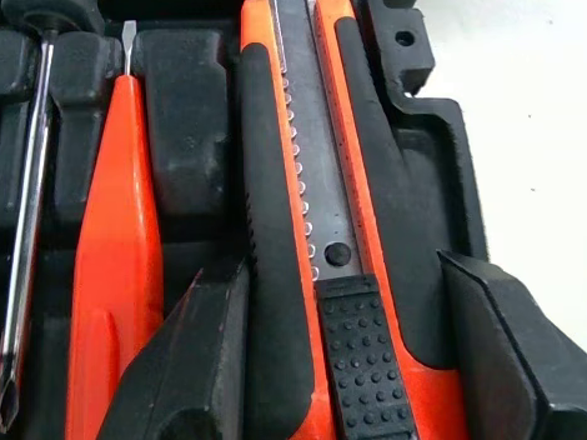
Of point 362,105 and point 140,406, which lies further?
point 362,105

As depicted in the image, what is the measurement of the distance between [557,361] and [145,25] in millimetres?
124

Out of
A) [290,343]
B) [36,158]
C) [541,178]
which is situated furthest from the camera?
[541,178]

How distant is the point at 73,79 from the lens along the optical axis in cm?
11.2

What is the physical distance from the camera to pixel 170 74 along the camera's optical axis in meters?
0.115

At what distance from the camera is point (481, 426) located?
0.077 m

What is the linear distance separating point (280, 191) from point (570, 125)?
0.096 metres

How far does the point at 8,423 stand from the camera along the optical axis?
0.287 ft

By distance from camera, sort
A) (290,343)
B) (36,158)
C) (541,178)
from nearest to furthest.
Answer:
(290,343) → (36,158) → (541,178)

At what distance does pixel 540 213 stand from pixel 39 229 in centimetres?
12.1

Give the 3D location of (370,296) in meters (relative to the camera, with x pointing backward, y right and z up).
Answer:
(-0.095, 0.015, -0.015)

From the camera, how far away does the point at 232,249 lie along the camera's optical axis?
4.23 inches

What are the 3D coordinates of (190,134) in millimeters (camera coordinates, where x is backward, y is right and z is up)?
(-109, -22, 19)

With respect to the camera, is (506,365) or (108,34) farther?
(108,34)

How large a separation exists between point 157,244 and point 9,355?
3.4cm

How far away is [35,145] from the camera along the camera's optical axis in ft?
0.352

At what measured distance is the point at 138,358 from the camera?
74 millimetres

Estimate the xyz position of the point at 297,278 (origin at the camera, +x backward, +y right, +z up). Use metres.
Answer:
(-0.092, 0.001, -0.011)

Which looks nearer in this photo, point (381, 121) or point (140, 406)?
point (140, 406)

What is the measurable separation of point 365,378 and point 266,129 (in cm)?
5.5

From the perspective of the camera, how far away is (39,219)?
0.337 feet

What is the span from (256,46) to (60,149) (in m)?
0.050

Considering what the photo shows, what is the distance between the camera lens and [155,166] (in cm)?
10.5
